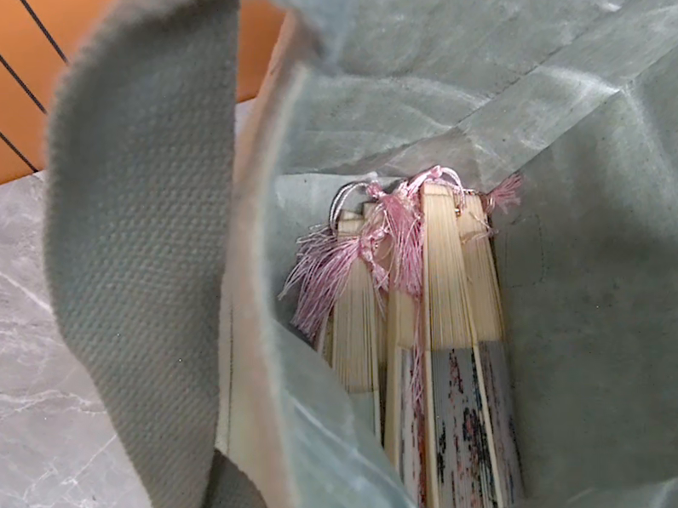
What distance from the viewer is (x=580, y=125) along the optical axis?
0.309 meters

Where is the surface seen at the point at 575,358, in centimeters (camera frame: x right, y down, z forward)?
(13.1, 5.4, 30.7)

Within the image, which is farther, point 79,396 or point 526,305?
point 79,396

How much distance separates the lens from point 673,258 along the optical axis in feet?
0.859

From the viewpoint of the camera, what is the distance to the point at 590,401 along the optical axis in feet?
0.958

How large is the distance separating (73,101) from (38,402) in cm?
38.8

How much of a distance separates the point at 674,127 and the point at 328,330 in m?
0.226

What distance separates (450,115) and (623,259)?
0.385 feet

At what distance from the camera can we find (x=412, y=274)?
14.19 inches

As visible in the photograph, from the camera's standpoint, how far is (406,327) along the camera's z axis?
1.154 ft

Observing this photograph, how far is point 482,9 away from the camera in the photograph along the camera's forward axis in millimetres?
207

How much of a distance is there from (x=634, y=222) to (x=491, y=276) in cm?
10.5

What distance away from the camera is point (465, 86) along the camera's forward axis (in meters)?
0.275

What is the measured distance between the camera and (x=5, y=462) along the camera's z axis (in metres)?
0.394

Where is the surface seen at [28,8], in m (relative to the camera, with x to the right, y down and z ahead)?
(-0.198, -0.150, 0.386)
